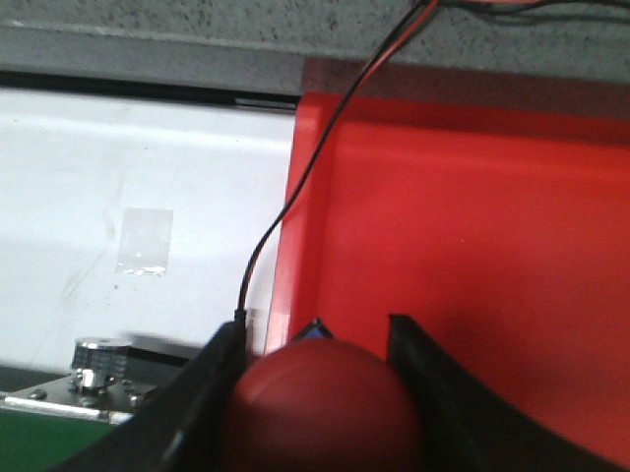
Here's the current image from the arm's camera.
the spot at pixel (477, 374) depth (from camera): 271 mm
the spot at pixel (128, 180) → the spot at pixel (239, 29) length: 133 mm
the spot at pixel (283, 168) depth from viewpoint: 300 mm
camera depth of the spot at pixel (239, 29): 216 mm
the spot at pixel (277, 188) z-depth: 298 mm
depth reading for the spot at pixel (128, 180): 303 mm
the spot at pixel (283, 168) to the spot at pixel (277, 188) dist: 13 mm
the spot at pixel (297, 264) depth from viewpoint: 256 mm
